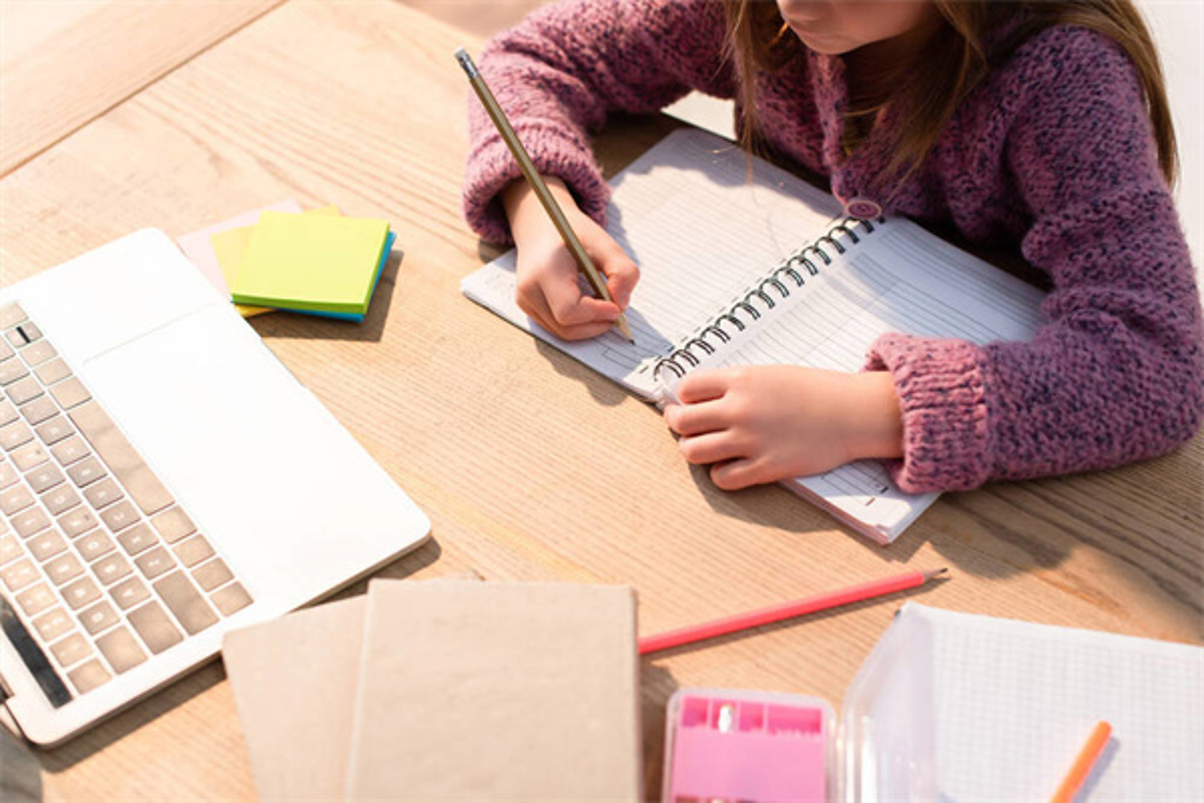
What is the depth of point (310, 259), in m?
0.70
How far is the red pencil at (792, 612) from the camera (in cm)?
54.4
